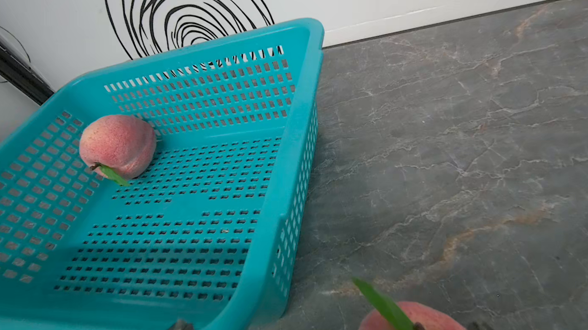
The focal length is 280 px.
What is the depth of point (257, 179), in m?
0.303
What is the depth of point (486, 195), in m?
0.226
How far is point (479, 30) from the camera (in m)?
0.359
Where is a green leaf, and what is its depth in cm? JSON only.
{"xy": [106, 170], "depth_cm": 32.8}
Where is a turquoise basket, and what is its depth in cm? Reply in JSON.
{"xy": [73, 262], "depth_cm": 30.9}
